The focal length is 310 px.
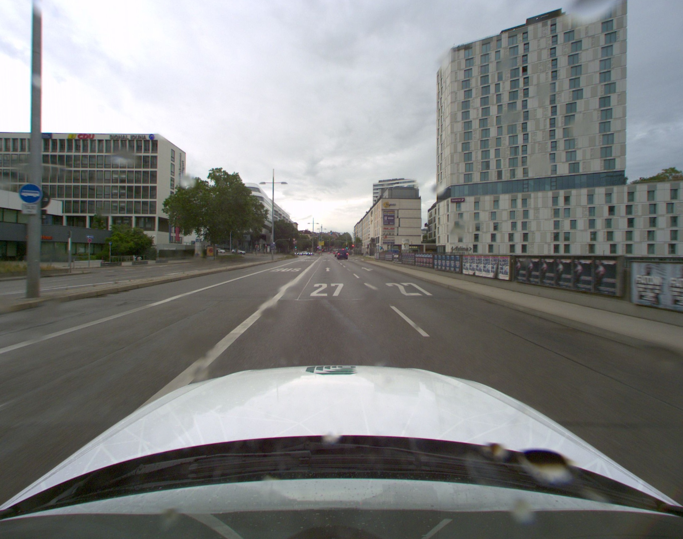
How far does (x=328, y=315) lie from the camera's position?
7.29 meters

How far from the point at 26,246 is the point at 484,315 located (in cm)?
5937

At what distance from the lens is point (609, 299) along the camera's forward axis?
738cm

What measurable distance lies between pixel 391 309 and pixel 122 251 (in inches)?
2190

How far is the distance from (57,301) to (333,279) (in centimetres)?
1132

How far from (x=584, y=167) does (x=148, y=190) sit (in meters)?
100

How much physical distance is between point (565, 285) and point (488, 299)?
76.7 inches

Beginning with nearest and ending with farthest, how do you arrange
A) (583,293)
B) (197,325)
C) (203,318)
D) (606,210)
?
(197,325) < (203,318) < (583,293) < (606,210)

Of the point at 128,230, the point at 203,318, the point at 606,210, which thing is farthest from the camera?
the point at 606,210

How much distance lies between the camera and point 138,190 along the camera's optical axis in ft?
209

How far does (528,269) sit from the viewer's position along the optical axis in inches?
396

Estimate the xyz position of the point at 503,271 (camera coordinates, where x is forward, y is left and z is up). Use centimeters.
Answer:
(1149, -583, -6)

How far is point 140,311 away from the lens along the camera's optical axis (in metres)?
7.72

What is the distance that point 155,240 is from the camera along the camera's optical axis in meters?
64.1

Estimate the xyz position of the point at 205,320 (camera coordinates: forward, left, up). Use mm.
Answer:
(6822, 3098, -1135)

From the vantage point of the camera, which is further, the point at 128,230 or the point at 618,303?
the point at 128,230

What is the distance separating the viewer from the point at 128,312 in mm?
7569

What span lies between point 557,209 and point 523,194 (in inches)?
327

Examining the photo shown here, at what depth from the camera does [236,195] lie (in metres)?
52.7

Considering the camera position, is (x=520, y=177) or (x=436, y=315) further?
(x=520, y=177)

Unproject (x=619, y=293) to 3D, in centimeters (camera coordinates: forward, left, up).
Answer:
(704, -602, -49)

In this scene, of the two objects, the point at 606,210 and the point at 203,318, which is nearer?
the point at 203,318

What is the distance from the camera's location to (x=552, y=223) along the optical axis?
76.9 meters
